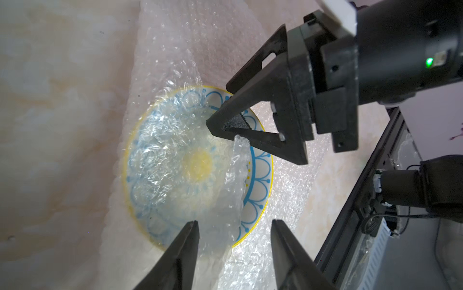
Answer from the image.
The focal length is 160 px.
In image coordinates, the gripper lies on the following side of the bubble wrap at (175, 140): right.
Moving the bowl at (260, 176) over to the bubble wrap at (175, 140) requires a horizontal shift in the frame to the left.
